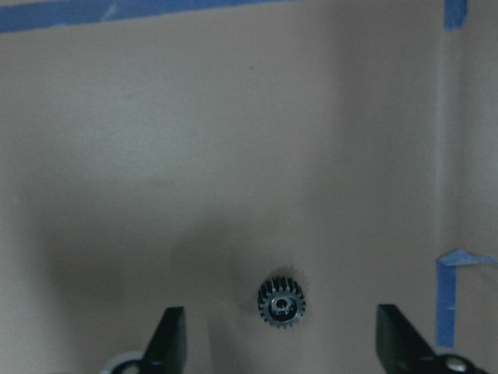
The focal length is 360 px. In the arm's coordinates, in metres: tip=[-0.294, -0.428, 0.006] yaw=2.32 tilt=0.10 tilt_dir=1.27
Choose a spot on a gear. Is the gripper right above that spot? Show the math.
Gear: at (281, 298)
Where the gripper would land: (277, 308)
Gap right in the image ≈ 0.002 m
Gap up in the image ≈ 0.006 m
Image right, in the arm's axes = (cos(yaw), sin(yaw)) = (cos(2.32), sin(2.32)) = (-0.681, 0.732)
Image up, in the arm's axes = (-sin(yaw), cos(yaw)) = (-0.732, -0.681)
Move = gap right * image right + gap up * image up = 0.002 * (-0.681, 0.732) + 0.006 * (-0.732, -0.681) = (-0.006, -0.003) m
Goal = tip + move = (-0.294, -0.428) + (-0.006, -0.003) = (-0.300, -0.431) m
Length of the move = sqrt((-0.006)^2 + (-0.003)^2) = 0.007 m
Lined up (within 0.02 m)? 0.007 < 0.02, so yes
